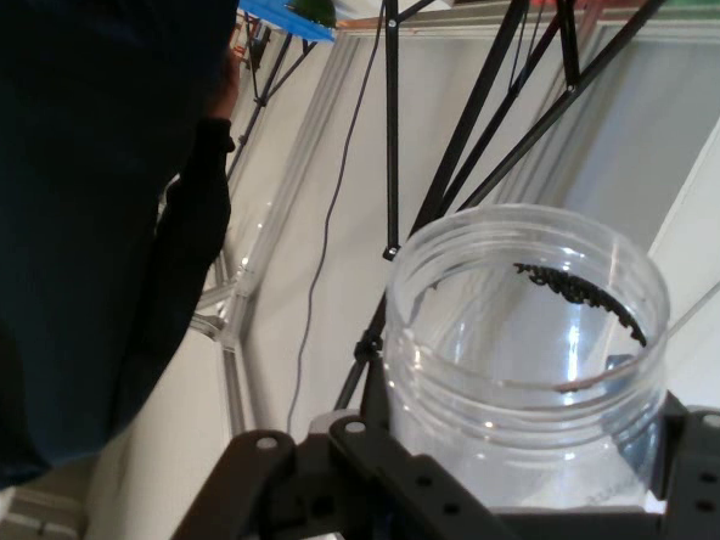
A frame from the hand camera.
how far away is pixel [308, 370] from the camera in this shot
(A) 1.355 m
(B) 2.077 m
(B)
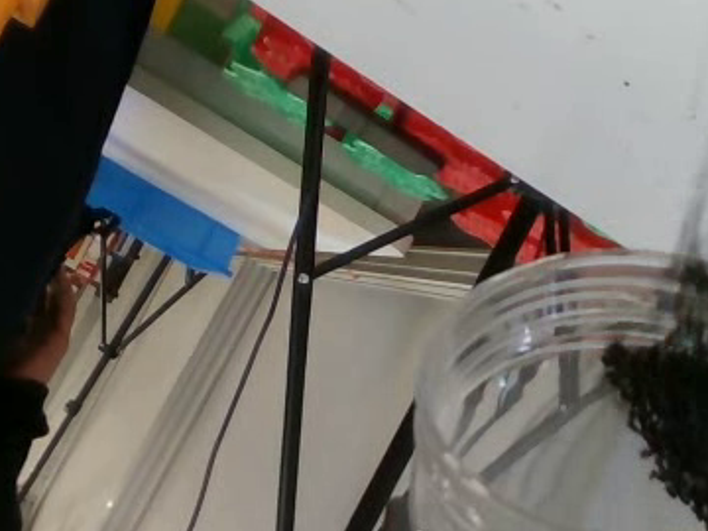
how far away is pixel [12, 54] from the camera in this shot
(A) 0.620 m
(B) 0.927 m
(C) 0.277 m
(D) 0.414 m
(B)
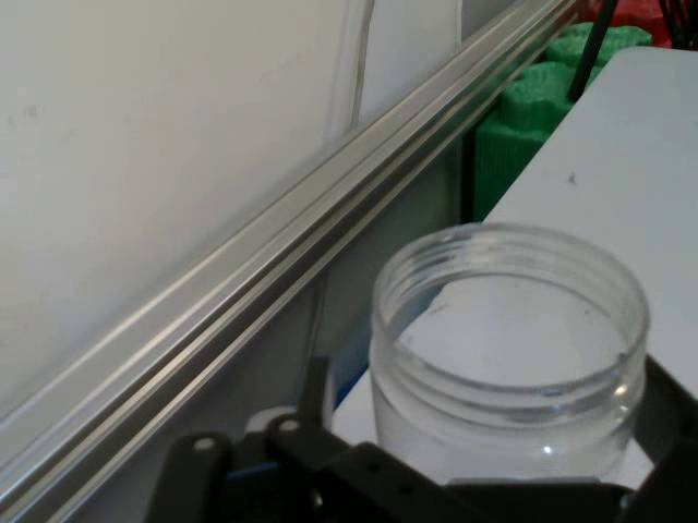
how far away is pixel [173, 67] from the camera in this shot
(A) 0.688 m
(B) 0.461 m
(B)
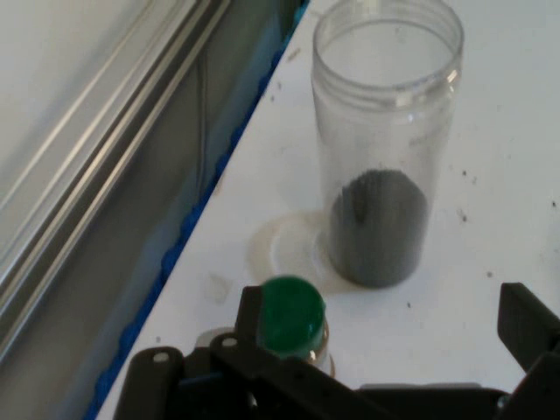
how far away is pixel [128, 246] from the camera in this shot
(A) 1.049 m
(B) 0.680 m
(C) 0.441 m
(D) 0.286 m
(B)
